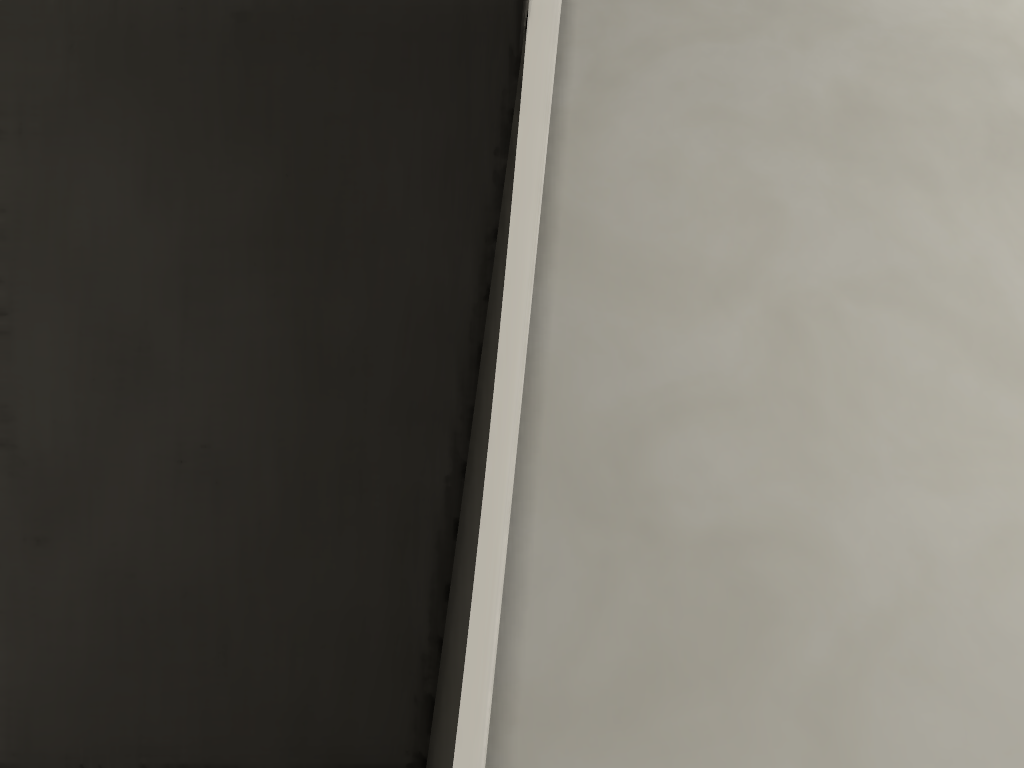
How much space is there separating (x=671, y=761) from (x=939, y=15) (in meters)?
1.865

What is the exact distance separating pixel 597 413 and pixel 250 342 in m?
1.133

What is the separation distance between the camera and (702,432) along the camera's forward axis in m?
1.325

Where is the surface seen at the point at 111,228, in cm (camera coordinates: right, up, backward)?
(-7.6, 3.0, -14.7)

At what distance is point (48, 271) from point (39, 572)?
5.2 cm

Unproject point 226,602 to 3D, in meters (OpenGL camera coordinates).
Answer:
(-0.084, -0.064, -0.228)

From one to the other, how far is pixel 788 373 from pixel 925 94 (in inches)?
34.39

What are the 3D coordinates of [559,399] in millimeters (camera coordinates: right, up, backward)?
(83, -27, -1347)

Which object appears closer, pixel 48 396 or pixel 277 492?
pixel 48 396

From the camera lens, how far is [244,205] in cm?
21.2

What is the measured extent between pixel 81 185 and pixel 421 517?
0.591 meters

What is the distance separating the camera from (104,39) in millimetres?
139

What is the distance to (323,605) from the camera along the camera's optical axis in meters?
0.353

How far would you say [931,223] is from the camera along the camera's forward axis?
1579 mm

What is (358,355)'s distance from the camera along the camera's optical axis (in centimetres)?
37.4

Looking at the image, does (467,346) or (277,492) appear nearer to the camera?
(277,492)

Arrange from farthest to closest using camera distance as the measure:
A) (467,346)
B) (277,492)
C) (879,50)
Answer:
(879,50), (467,346), (277,492)

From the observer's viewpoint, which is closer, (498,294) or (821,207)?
(498,294)

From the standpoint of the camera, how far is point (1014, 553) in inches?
48.74

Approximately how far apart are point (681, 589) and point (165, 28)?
1151mm

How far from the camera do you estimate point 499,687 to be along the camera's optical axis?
111.1 cm

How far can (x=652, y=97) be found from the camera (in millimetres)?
1735

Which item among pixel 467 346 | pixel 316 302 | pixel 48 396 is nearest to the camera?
pixel 48 396
